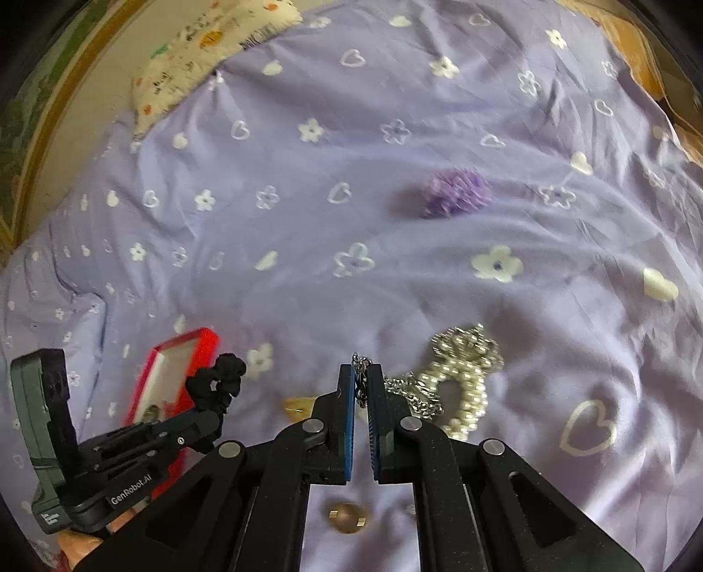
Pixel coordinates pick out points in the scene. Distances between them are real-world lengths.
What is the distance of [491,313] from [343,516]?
0.564ft

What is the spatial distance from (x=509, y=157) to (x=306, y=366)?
361mm

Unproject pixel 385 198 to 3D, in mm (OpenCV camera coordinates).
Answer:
(37, -133, 329)

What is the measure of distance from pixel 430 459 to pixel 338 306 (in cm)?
19.8

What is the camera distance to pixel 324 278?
0.935 feet

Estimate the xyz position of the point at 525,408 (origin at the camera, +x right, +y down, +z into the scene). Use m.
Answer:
(0.101, 0.064, 0.130)

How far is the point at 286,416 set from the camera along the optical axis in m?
0.21

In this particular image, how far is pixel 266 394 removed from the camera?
0.764 ft

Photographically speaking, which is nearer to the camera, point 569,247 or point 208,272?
point 569,247

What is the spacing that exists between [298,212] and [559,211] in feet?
1.16

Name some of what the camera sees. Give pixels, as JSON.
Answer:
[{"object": "silver chain", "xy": [411, 391]}]

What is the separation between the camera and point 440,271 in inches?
8.71

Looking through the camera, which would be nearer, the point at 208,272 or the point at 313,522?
the point at 313,522

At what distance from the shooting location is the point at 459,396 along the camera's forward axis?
153mm

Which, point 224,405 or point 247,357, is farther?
point 247,357

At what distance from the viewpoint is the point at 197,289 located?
1.436 feet

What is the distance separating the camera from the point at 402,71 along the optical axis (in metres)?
0.30

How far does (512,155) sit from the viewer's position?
287 mm
